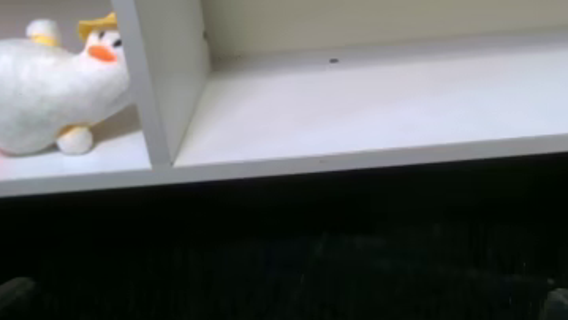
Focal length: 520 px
Prompt: camera to the surface at (45,106) distance pls
Answer in centimetres. Leave out the unit.
Response: 32.1

Prompt: Check whether the distance from the camera to the surface at (138,35) exceeds 20 cm.
Response: Yes

Prompt: which one is more distant the surface at (124,70) or the surface at (458,7)
Response: surface at (458,7)

Prompt: What's the distance from my viewpoint to the surface at (318,317) in centimetres? Leave out the unit.
Response: 31.8

Prompt: What depth does the camera see the surface at (282,137) at in centimetres? Leave out the unit.
Response: 33.4

Prompt: how far is it the surface at (282,137) to the surface at (458,7)
Answer in centimetres. Leave out the unit.
Response: 23.1

Prompt: Give me the direct distance from the surface at (138,35) to the surface at (318,317). Answer in centimetres. Leave out the unit.
Response: 19.5

